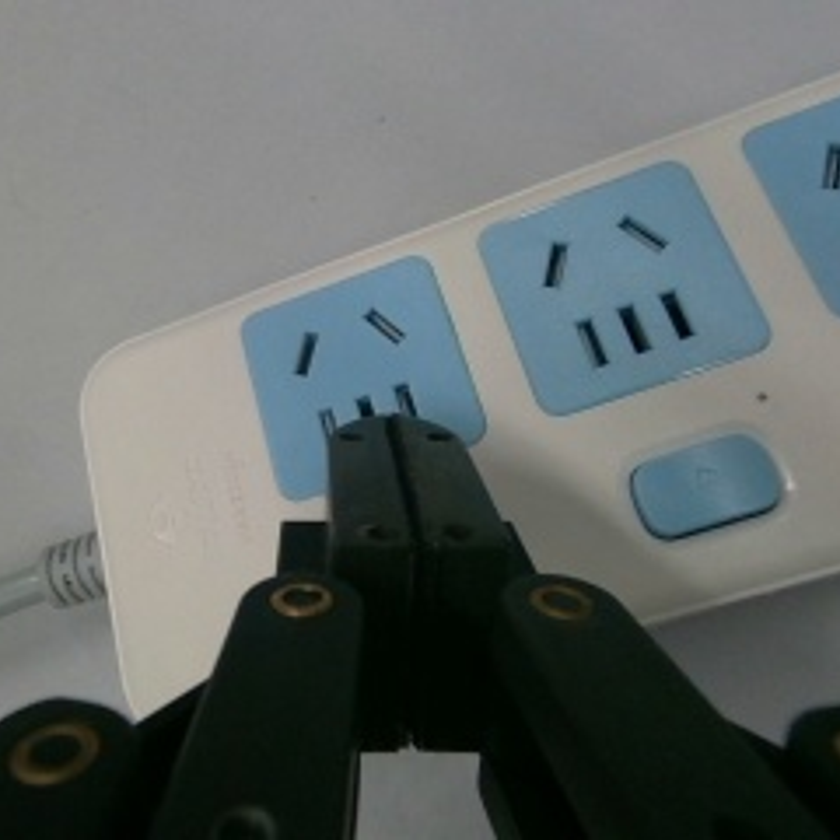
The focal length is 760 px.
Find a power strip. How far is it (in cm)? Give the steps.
Pixel: (722, 337)
Opposite edges: (544, 188), (660, 617)
Size in the image = sqrt((660 - 544)^2 + (617 - 188)^2) = 444 px
Actual size ≈ 6.8 cm
Distance = focal length * actual size / size in the image = 760 * 6.8 / 444 = 11.6 cm
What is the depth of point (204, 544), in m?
0.123
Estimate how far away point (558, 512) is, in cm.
10.9
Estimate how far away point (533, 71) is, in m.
0.162
